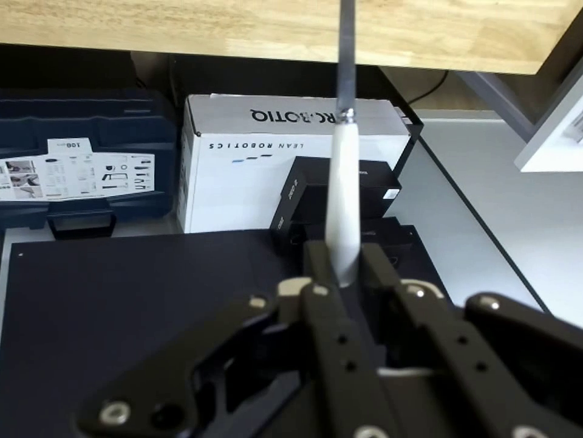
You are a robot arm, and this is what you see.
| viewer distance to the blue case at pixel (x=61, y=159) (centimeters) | 76.5 |
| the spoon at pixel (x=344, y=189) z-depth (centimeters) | 15.8 |
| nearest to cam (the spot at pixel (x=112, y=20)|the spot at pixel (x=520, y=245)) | spot at pixel (x=112, y=20) |
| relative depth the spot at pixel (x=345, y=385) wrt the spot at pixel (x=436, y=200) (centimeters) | -120.6 |
